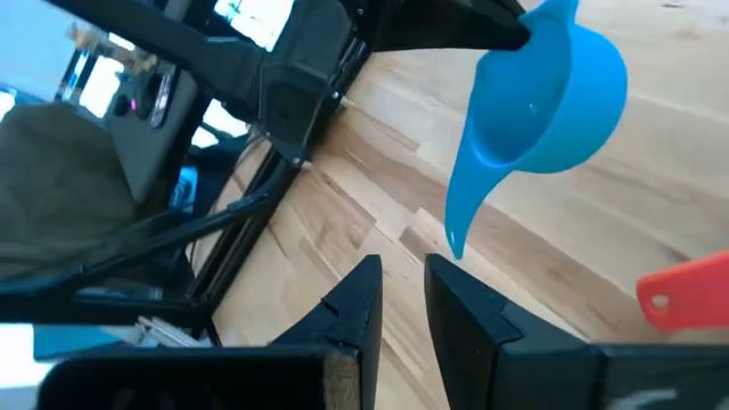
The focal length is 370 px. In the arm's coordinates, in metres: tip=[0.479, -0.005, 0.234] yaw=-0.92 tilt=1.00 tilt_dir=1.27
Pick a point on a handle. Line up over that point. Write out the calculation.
Handle: at (681, 292)
Where the gripper would land: (601, 323)
Error right in the picture ~ 0.054 m
Error up in the picture ~ 0.010 m
Picture right, in the arm's axes = (cos(yaw), sin(yaw)) = (cos(-0.92), sin(-0.92)) = (0.606, -0.796)
Picture up, in the arm's axes = (-sin(yaw), cos(yaw)) = (0.796, 0.606)
Move = error right * picture right + error up * picture up = 0.054 * (0.606, -0.796) + 0.010 * (0.796, 0.606) = (0.041, -0.037) m
New position = tip + move = (0.479, -0.005) + (0.041, -0.037) = (0.520, -0.042) m
Length of the move = sqrt(0.041**2 + (-0.037)**2) = 0.055 m
Lined up to begin with (within 0.02 m)? 0.055 >= 0.02, so no
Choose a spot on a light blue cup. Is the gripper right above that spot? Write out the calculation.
Light blue cup: at (550, 87)
Where the gripper would land: (601, 323)
Error right in the picture ~ 0.035 m (measured in the arm's xy plane; from this camera angle, the point appears left of the landing spot)
Error up in the picture ~ 0.091 m
Picture right, in the arm's axes = (cos(yaw), sin(yaw)) = (cos(-0.92), sin(-0.92)) = (0.606, -0.796)
Picture up, in the arm's axes = (-sin(yaw), cos(yaw)) = (0.796, 0.606)
Move = error right * picture right + error up * picture up = 0.035 * (0.606, -0.796) + 0.091 * (0.796, 0.606) = (0.094, 0.027) m
New position = tip + move = (0.479, -0.005) + (0.094, 0.027) = (0.573, 0.022) m
Length of the move = sqrt(0.094**2 + 0.027**2) = 0.098 m
Lined up (within 0.02 m)? 0.098 >= 0.02, so no
